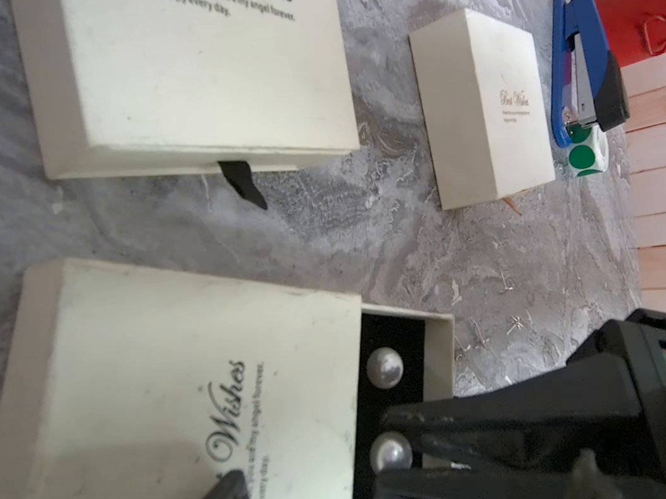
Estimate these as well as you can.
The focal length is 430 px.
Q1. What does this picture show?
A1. A black gripper reaches into a partly open cream gift box holding pearl-like beads, with more cream boxes, a stapler and a roll of stickers on a grey marbled surface.

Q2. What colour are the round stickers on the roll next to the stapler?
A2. Green

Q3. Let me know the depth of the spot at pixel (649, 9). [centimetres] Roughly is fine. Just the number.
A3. 40

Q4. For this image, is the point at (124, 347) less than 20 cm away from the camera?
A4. Yes.

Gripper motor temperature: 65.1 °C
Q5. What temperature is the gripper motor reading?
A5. 65.1 °C

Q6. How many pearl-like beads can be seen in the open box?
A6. Two pearl-like beads can be seen in the open box.

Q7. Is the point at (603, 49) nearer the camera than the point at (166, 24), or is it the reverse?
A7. point at (166, 24)

